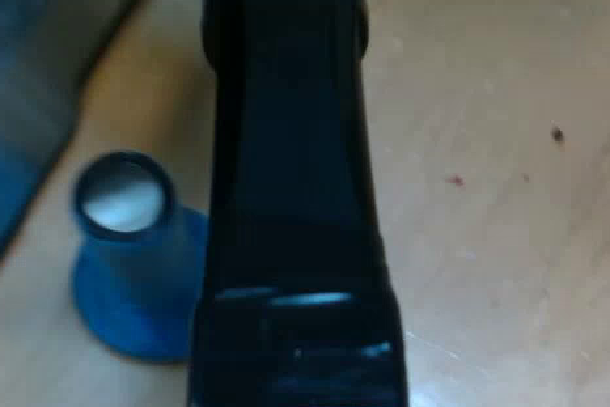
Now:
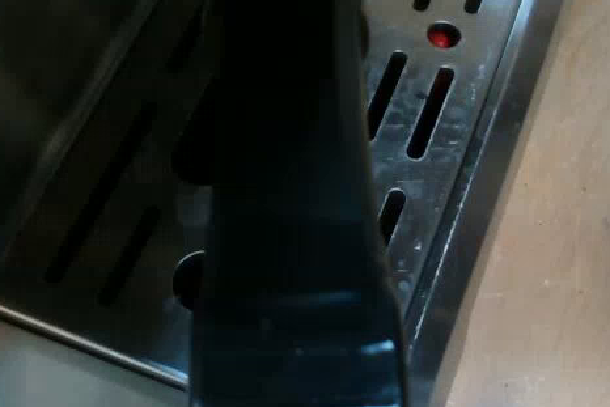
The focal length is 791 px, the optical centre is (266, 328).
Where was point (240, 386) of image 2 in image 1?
moved
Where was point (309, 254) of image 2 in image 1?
moved
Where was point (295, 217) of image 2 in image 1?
moved
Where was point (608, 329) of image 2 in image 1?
hidden
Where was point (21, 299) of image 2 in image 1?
out of view
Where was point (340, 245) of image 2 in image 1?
moved
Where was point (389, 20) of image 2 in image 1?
out of view
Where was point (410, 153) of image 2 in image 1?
out of view
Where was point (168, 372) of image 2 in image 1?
out of view
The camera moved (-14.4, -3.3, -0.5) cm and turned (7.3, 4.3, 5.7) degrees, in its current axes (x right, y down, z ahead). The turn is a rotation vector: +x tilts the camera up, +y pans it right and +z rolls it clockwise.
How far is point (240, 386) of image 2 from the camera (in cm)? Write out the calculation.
In image 1: it moved, so can't triangulate
Depth ~ 9.1 cm
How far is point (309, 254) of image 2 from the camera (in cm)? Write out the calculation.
In image 1: it moved, so can't triangulate
Depth ~ 10.1 cm
